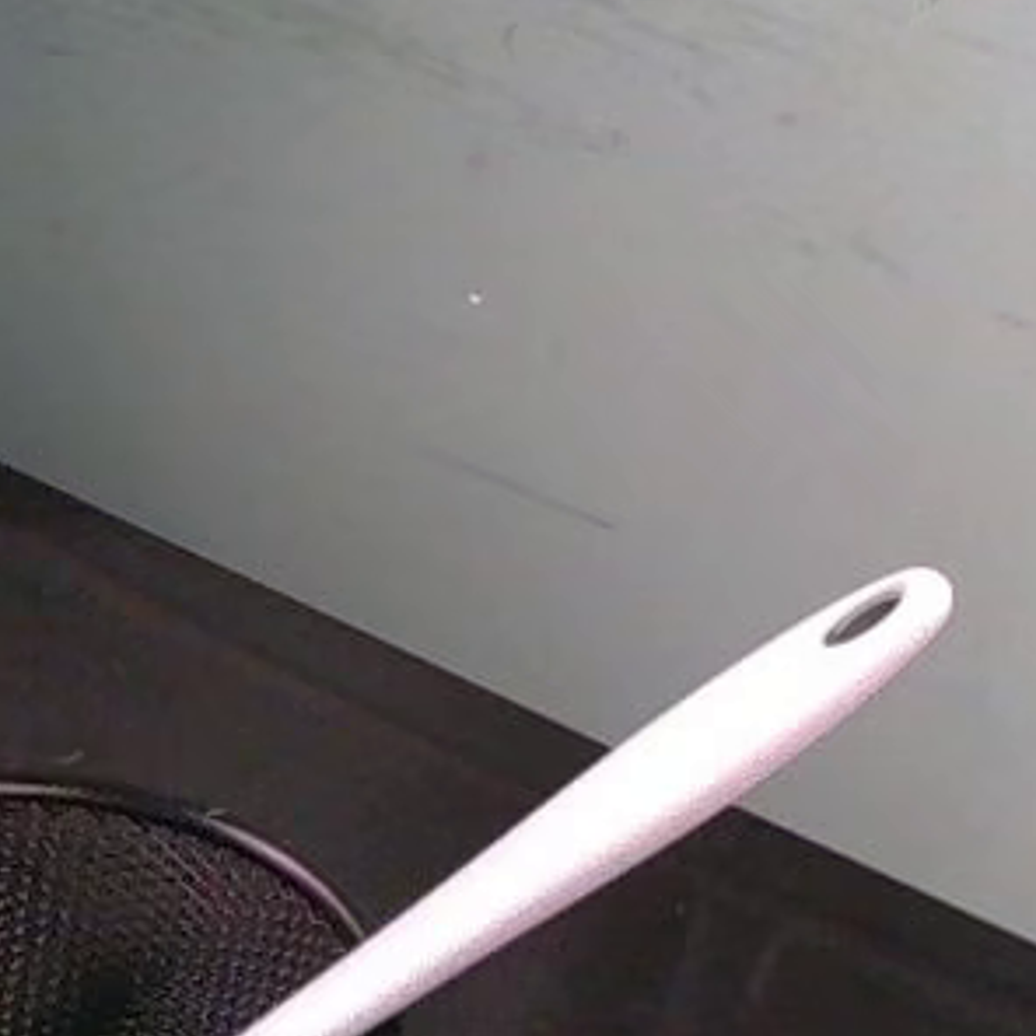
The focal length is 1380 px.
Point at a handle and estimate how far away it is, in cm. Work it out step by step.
Position in the image: (673, 775)
Opposite edges: (502, 839), (552, 910)
Size in pixels = sqrt((552 - 502)^2 + (910 - 839)^2) = 87 px
Physical size: about 1.1 cm
Distance from the camera = focal length * physical size / size in pixels = 1380 * 1.1 / 87 = 17.4 cm
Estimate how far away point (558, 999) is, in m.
0.345
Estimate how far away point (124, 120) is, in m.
0.764
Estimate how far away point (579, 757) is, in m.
0.437
